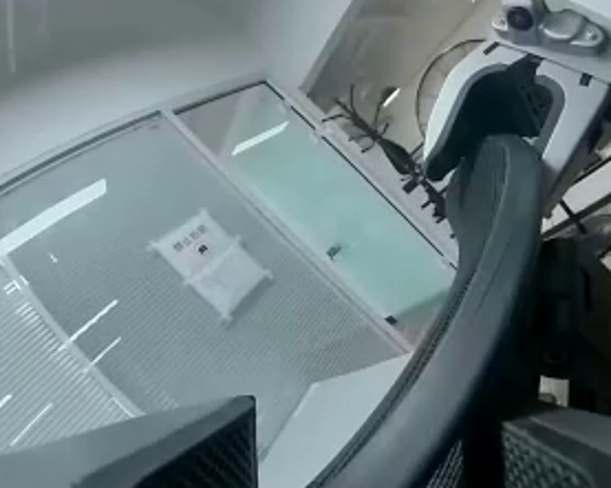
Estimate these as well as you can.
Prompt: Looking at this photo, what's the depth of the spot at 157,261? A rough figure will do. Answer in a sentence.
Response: The camera is 1.4 m from the spot at 157,261.

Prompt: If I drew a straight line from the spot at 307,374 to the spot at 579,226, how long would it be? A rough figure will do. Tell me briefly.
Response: Roughly 1.7 m in a straight line.

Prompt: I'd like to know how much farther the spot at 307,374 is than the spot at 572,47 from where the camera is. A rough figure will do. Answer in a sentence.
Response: That's about 1.3 m.

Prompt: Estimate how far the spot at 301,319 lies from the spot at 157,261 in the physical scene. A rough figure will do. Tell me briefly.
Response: Looks like 0.7 m.

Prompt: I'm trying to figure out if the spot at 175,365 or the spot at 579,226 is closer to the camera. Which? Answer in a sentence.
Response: It's the spot at 175,365.

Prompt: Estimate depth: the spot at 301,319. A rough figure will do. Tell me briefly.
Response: Somewhere near 1.6 m.

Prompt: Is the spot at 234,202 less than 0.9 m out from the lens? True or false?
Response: False.

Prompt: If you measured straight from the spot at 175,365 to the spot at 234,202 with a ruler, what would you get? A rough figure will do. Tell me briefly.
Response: Straight line: 0.8 m.

